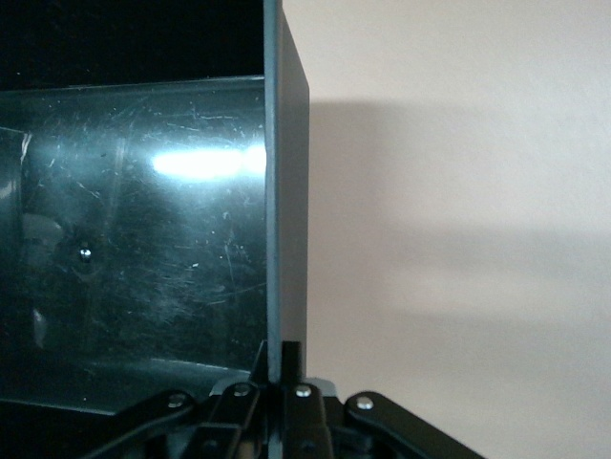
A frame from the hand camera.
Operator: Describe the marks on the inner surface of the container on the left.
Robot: The surface is covered in fine, pale scratches and scuffs.
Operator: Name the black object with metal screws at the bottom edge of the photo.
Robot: A robot gripper
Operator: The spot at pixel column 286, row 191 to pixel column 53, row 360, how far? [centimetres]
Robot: 23.9 cm
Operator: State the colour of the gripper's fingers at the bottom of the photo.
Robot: The gripper's fingers are black.
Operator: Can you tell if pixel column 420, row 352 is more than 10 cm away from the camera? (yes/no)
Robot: yes
